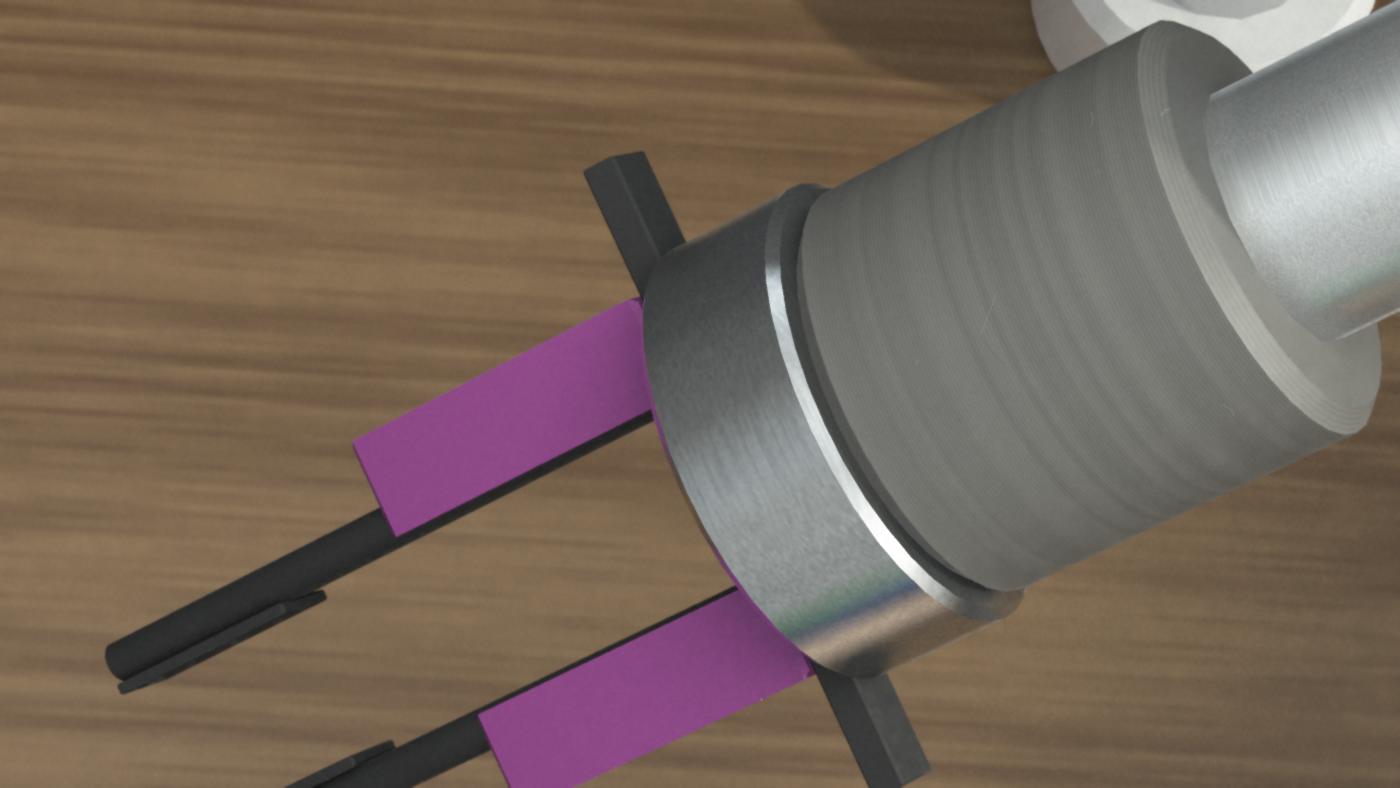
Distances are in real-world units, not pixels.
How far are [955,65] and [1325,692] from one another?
0.507 ft

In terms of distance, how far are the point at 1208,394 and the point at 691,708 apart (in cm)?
10.6

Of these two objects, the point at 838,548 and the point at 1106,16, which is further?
the point at 1106,16

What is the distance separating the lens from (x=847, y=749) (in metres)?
0.943

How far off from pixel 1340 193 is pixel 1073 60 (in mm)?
318

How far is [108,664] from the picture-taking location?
2.563 ft

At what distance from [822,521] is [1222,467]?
0.193 feet

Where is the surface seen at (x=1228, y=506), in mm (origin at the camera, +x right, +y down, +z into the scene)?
(108, 23, 971)

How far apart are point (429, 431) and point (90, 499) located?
21.1 cm

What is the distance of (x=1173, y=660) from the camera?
0.957 metres

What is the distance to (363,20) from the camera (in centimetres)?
99.3

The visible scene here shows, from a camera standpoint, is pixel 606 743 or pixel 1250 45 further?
pixel 1250 45

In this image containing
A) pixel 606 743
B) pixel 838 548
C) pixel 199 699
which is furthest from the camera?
pixel 199 699

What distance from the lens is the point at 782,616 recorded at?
70.8cm

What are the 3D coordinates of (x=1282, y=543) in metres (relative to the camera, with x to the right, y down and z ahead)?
(0.118, 0.030, 0.969)

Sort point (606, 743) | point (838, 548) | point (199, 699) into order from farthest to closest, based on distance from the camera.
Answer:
1. point (199, 699)
2. point (606, 743)
3. point (838, 548)

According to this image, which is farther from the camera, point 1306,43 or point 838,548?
point 1306,43

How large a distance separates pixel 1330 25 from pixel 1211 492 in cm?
29.4

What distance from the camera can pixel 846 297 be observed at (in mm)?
697

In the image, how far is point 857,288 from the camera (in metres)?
0.697

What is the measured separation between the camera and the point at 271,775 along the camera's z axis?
928mm

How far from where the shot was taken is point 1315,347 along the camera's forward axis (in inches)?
27.18

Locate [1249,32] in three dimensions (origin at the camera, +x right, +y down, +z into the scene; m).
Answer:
(0.112, -0.074, 0.974)
